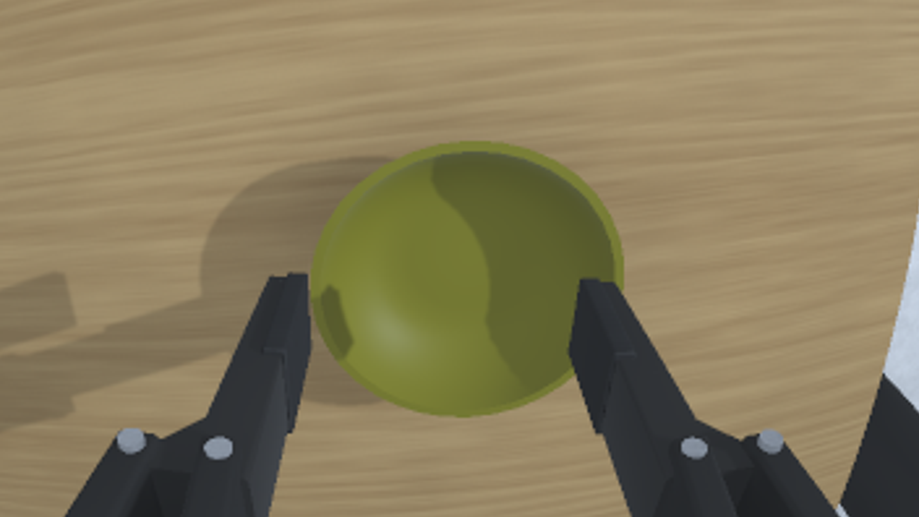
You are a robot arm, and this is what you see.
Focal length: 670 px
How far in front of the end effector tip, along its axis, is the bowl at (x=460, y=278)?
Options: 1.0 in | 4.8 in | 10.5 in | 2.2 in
2.2 in
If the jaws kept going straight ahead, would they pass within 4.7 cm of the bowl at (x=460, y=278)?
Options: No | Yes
Yes
